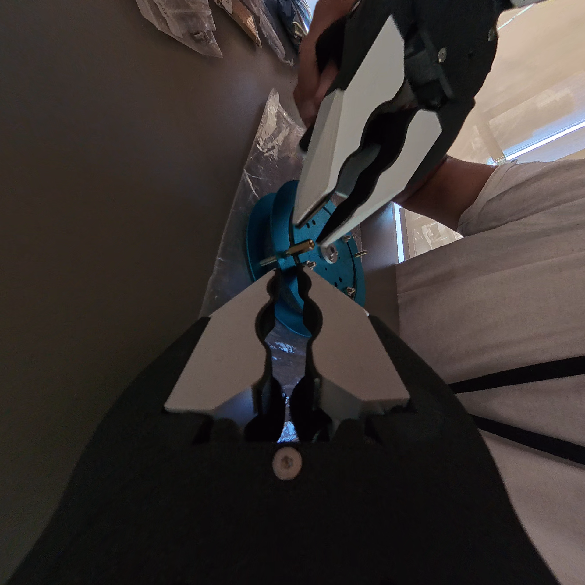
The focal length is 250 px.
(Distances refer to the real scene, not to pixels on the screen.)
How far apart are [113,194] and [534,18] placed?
4.620 m

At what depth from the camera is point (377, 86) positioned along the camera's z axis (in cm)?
12.0

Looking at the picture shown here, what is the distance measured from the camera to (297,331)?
0.165m

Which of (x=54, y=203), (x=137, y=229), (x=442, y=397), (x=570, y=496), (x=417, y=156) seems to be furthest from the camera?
(x=570, y=496)

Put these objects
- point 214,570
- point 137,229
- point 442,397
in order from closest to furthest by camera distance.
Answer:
1. point 214,570
2. point 442,397
3. point 137,229

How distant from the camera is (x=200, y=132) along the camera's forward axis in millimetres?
156

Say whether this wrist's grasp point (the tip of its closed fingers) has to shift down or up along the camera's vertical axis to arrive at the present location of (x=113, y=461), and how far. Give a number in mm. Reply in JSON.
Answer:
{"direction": "down", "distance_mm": 51}

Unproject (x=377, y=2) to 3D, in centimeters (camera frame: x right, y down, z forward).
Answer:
(3.7, -12.8, 10.8)

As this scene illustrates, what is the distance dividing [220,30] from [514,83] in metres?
3.508

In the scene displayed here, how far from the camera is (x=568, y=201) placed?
0.291 m

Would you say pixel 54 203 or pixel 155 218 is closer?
pixel 54 203

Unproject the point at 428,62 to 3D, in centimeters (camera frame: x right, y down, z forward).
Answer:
(7.2, -12.2, 13.0)

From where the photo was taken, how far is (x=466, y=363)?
0.941 feet

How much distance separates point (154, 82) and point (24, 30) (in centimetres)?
5.2

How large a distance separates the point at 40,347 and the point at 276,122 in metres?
0.240

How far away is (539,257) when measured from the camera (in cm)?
28.0

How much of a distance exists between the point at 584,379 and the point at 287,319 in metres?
0.284

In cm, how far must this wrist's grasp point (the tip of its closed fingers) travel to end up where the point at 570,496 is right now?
30.3

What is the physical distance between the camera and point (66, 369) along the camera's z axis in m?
0.083

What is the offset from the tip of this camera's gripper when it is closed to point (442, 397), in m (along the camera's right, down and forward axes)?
(0.041, 0.043, -0.086)

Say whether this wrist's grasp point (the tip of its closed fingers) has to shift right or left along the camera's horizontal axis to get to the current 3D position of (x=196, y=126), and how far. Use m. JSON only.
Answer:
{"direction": "left", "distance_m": 0.060}

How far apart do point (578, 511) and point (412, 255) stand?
206.3cm

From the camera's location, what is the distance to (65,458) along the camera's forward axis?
0.255 feet

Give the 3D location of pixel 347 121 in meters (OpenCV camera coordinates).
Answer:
(0.027, -0.083, 0.119)

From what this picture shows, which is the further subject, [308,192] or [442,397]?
[308,192]

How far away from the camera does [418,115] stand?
0.136 m
